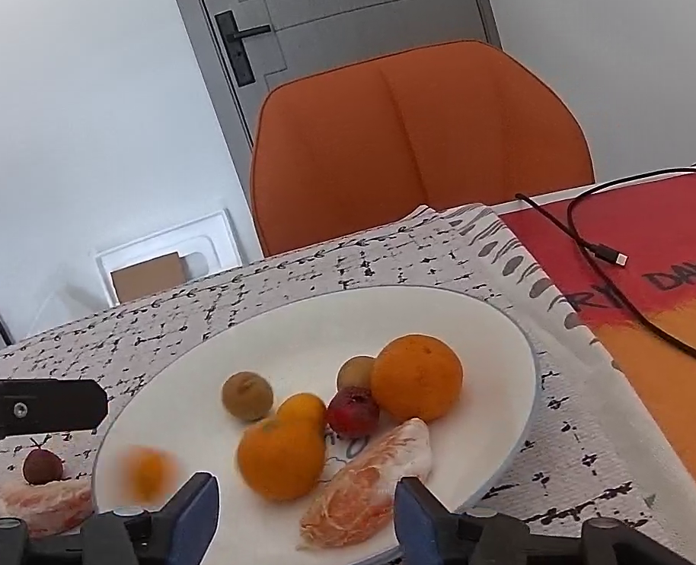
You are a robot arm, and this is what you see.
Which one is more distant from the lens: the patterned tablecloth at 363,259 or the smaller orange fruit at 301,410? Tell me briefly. The patterned tablecloth is further.
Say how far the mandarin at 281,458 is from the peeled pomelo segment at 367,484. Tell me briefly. Roughly 4.2 cm in a straight line.
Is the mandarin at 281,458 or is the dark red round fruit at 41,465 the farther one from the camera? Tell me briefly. It would be the dark red round fruit.
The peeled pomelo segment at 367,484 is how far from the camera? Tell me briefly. Depth: 20.5 cm.
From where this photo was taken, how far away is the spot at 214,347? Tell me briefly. It's 32.7 cm away.
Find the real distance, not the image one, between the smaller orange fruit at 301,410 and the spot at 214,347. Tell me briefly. Estimated: 9.0 cm.
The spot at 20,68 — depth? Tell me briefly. Estimated at 151.2 cm.
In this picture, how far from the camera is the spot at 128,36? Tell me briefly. Somewhere near 153.0 cm.
